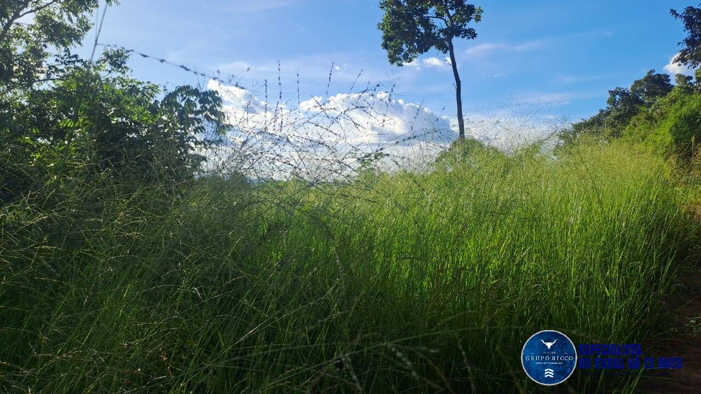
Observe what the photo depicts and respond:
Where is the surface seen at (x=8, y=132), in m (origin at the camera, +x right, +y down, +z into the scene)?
(-2.69, -0.51, 3.50)

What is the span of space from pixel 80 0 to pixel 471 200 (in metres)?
6.75

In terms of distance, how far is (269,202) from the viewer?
9.59 ft

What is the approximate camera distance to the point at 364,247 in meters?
2.28

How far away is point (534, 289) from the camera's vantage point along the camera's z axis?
228cm

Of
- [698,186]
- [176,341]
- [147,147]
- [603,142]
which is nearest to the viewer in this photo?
[176,341]

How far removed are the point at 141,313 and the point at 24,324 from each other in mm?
579

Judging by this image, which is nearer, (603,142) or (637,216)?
(637,216)

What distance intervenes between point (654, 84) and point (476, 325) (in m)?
20.8

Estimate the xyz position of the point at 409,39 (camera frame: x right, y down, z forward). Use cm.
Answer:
(196, -524, 1478)

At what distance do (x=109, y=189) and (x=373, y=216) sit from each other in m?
1.71

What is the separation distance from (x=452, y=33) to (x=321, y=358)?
1442cm

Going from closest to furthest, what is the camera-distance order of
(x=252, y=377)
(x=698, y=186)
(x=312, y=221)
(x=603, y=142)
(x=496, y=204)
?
(x=252, y=377)
(x=312, y=221)
(x=496, y=204)
(x=698, y=186)
(x=603, y=142)

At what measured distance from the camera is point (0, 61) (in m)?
4.84

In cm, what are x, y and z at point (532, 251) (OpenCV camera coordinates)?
(107, 32, 261)

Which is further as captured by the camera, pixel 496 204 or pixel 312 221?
pixel 496 204

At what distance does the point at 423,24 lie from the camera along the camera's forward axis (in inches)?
575

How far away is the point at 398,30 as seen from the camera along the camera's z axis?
14.7 meters

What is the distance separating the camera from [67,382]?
1.51 metres

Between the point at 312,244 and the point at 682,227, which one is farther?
the point at 682,227

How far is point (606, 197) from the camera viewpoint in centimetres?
399

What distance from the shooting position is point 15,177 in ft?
10.6

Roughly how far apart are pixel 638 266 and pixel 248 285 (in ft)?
8.32
